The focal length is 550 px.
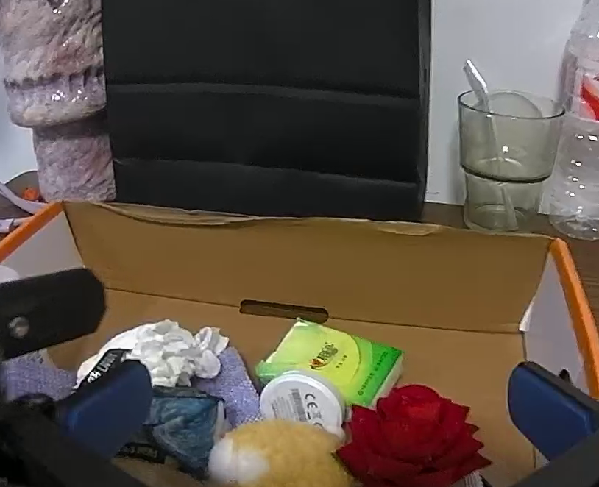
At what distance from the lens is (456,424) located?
199 mm

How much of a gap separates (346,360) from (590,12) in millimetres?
312

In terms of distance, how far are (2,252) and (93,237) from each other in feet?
0.24

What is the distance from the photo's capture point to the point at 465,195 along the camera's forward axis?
43.2 cm

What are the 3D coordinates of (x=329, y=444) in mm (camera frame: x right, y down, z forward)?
(11, 77, 199)

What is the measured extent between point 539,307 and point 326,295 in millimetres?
128

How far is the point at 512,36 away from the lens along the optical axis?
15.92 inches

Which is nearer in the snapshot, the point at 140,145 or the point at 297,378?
the point at 297,378

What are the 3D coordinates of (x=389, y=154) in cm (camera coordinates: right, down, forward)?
(6.1, -6.0, 36.7)

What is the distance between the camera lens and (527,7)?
0.39 meters

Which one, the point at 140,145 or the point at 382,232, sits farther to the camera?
the point at 140,145

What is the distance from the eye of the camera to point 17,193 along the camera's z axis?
1.843 feet

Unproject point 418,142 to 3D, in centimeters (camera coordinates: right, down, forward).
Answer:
(7.9, -6.7, 35.5)

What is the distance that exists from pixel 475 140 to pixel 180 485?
1.027ft

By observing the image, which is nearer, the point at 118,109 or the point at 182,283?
the point at 182,283

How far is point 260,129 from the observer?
39.4 centimetres

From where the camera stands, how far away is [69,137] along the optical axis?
471mm

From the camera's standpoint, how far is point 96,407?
0.11 metres

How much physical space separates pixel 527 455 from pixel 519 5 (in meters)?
0.34

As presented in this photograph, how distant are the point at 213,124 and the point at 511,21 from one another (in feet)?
0.83

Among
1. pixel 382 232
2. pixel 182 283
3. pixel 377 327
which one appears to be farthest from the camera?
pixel 182 283

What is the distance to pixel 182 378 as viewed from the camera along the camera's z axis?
0.25m

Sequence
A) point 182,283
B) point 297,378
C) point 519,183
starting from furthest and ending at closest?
point 519,183
point 182,283
point 297,378
